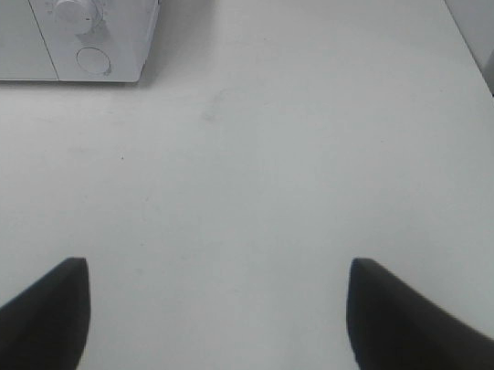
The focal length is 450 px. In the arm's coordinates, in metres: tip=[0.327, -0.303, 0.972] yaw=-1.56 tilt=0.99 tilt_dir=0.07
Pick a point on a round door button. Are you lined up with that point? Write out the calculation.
Round door button: pixel (93, 60)
Where the gripper would land if lowered vertically: below the picture
Error right in the picture ≈ -0.149 m
Error up in the picture ≈ 0.342 m
Picture right, in the arm's axes = (cos(yaw), sin(yaw)) = (cos(-1.56), sin(-1.56)) = (0.011, -1.000)
Picture up, in the arm's axes = (-sin(yaw), cos(yaw)) = (1.000, 0.011)
Move = error right × picture right + error up × picture up = -0.149 × (0.011, -1.000) + 0.342 × (1.000, 0.011) = (0.340, 0.153) m
New position = tip + move = (0.327, -0.303) + (0.340, 0.153) = (0.667, -0.150) m
Distance to move = √(0.340² + 0.153²) = 0.373 m
Lined up (within 0.02 m)? 0.373 ≥ 0.02, so no
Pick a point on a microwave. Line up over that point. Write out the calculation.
Microwave: pixel (4, 24)
Where the gripper would land if lowered vertically: below the picture
Error right in the picture ≈ -0.229 m
Error up in the picture ≈ 0.350 m
Picture right, in the arm's axes = (cos(yaw), sin(yaw)) = (cos(-1.56), sin(-1.56)) = (0.011, -1.000)
Picture up, in the arm's axes = (-sin(yaw), cos(yaw)) = (1.000, 0.011)
Move = error right × picture right + error up × picture up = -0.229 × (0.011, -1.000) + 0.350 × (1.000, 0.011) = (0.347, 0.233) m
New position = tip + move = (0.327, -0.303) + (0.347, 0.233) = (0.674, -0.070) m
Distance to move = √(0.347² + 0.233²) = 0.418 m
Lined up to begin with (within 0.02 m)? 0.418 ≥ 0.02, so no
